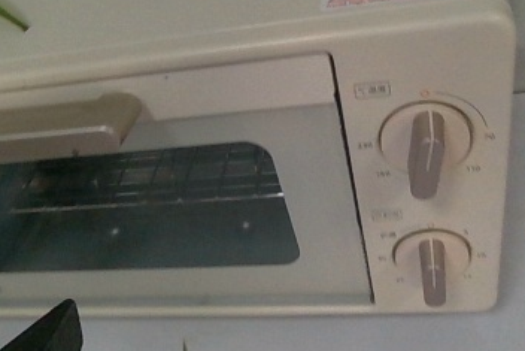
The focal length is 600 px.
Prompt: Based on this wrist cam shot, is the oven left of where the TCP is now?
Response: yes

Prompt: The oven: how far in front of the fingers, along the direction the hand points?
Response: 14cm

